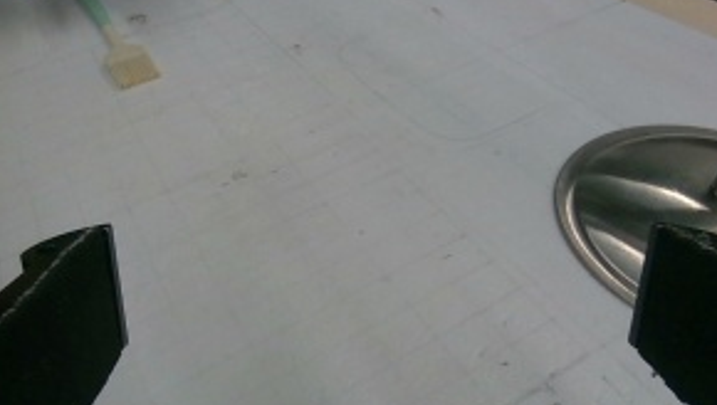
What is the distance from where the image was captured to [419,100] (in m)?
0.358

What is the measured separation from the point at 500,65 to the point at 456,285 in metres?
0.195

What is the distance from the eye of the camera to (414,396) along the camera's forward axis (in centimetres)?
21.5

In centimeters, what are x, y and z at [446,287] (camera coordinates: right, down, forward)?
(4.0, 4.0, 25.2)

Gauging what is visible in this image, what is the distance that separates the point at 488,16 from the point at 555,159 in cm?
17.2

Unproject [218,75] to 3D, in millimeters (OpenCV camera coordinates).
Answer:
(-102, -93, 388)

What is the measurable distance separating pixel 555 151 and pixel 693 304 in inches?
9.67

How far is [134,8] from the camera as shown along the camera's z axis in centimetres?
47.1

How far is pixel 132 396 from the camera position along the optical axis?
0.216 meters

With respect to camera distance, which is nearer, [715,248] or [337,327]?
[715,248]

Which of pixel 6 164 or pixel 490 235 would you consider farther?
pixel 6 164

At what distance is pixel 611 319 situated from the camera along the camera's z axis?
0.239 meters

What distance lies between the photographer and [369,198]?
294mm

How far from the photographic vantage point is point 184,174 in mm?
313

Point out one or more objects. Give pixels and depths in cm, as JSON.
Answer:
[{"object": "spatula", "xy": [114, 38], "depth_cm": 43.2}]

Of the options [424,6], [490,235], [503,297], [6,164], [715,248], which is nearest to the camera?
[715,248]

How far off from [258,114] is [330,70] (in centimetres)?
6.8

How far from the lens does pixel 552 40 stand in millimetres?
404
